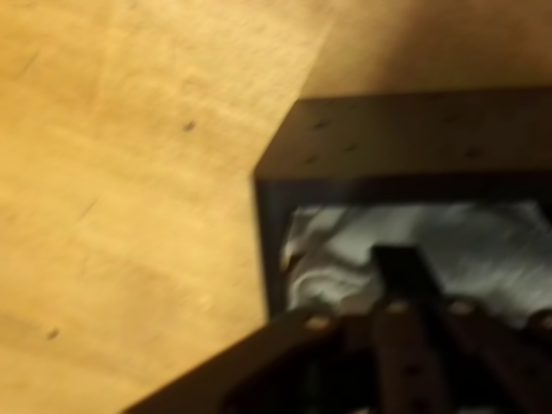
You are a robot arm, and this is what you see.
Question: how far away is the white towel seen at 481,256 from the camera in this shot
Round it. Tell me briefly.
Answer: The depth is 7 inches.

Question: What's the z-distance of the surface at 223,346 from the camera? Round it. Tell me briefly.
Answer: It's about 14 inches away.

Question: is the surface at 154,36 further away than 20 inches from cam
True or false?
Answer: False

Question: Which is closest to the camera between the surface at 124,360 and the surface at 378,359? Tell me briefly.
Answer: That's the surface at 378,359.

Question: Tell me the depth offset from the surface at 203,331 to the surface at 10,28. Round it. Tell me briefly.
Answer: Just about -2 inches.

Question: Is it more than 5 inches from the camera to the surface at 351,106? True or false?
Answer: True

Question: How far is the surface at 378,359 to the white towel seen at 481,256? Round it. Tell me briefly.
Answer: roughly 4 inches

